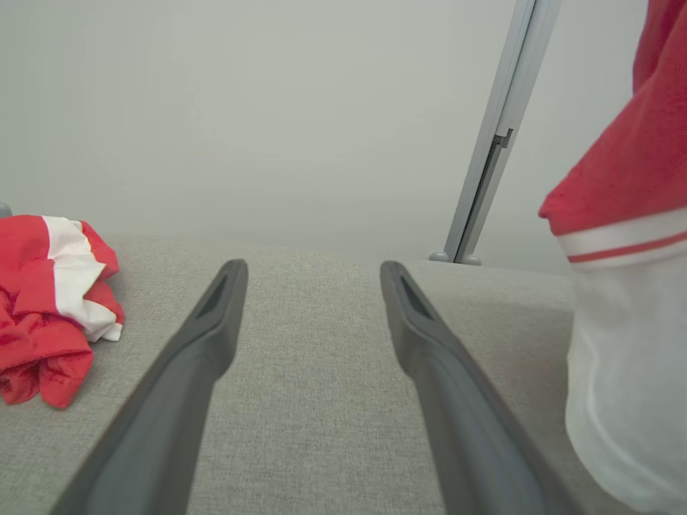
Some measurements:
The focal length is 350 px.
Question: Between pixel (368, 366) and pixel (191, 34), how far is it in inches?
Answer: 24.1

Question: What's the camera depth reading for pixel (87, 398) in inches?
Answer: 8.3

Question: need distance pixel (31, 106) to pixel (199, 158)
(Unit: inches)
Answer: 13.1

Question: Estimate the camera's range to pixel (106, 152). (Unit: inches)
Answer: 25.5

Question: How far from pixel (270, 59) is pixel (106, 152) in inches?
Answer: 14.7

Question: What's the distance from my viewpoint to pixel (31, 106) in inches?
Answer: 23.7

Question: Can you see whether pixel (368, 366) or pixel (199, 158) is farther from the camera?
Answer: pixel (199, 158)

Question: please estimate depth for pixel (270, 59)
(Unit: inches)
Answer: 22.8

